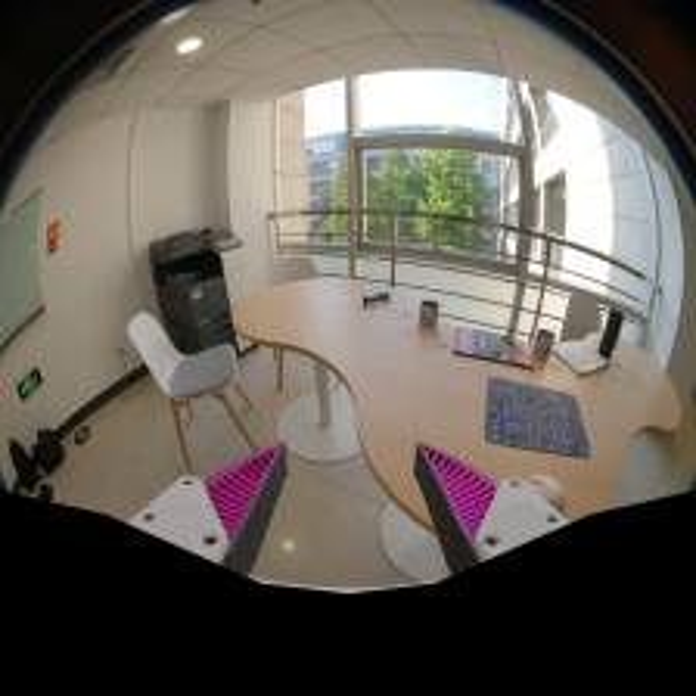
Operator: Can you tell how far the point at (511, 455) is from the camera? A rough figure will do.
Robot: about 0.4 m
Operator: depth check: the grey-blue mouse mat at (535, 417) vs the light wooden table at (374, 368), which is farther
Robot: the light wooden table
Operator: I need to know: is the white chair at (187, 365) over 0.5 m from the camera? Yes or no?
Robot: yes
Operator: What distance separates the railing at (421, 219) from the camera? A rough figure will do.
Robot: about 2.1 m
